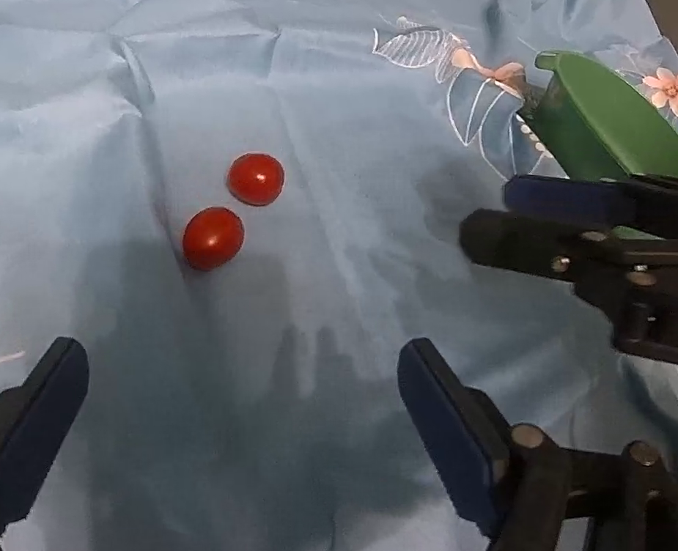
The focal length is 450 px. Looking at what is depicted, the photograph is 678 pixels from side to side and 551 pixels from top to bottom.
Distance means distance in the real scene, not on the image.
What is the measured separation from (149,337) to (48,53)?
17.9 centimetres

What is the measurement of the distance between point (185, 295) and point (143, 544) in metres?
0.105

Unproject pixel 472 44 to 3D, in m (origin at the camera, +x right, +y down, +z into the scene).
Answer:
(0.156, -0.242, 0.429)

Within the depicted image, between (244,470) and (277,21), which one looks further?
(277,21)

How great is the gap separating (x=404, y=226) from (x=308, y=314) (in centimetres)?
8.6

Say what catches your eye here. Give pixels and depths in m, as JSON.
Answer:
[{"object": "green bowl", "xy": [608, 119], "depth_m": 0.392}, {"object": "blue floral cloth", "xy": [175, 24], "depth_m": 0.247}]

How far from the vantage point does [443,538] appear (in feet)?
0.539

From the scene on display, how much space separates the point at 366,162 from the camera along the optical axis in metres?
0.273

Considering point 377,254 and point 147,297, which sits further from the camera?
point 377,254

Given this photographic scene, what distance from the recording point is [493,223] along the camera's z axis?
0.472 ft

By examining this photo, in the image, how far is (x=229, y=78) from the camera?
0.867 ft

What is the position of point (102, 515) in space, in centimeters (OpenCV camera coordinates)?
(-7.8, 9.0, 12.8)

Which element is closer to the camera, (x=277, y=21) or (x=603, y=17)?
(x=277, y=21)

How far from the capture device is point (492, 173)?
31.4cm

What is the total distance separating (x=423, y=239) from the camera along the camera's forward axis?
255 millimetres

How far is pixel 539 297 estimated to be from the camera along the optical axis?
0.842 feet

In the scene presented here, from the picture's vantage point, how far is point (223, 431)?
16.2 cm

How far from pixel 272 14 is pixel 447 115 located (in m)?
0.162
